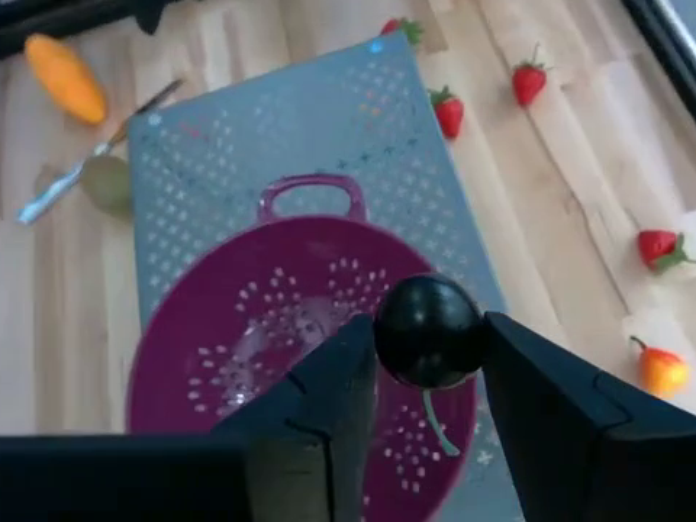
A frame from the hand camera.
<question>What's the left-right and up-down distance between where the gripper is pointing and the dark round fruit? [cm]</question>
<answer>Just 0.4 cm left and 0.7 cm up.</answer>
